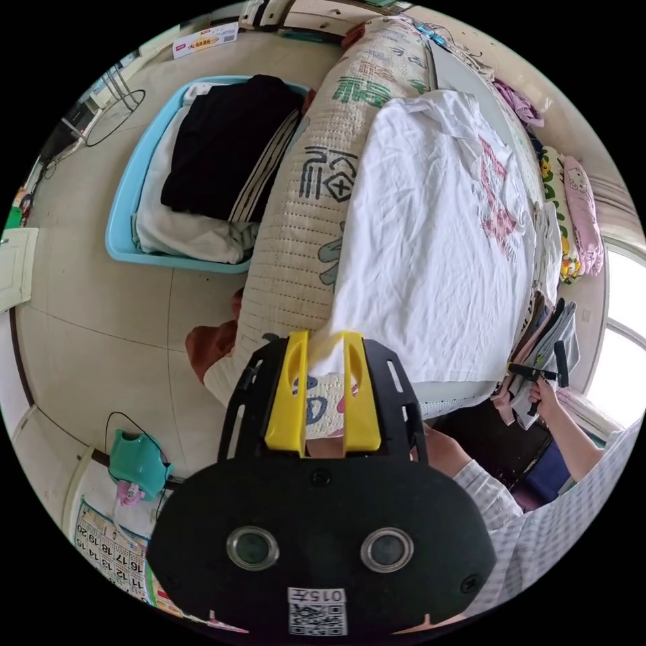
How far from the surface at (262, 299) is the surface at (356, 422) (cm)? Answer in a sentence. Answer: A straight line from the surface at (356, 422) to the surface at (262, 299) would be 12.6 centimetres long.
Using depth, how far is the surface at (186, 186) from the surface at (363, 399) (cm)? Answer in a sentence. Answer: From the surface at (186, 186) to the surface at (363, 399) it is 39.2 centimetres.
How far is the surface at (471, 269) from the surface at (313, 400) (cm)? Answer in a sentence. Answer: The surface at (471, 269) and the surface at (313, 400) are 23.4 centimetres apart.
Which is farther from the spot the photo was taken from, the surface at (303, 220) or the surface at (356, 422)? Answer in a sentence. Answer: Of the surface at (303, 220) and the surface at (356, 422), the camera is farther from the surface at (303, 220).
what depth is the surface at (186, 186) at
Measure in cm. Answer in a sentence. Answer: Relative to the camera, the surface at (186, 186) sits at a depth of 20.9 centimetres.
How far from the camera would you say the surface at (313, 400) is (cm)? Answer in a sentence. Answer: The depth of the surface at (313, 400) is 16.9 centimetres.
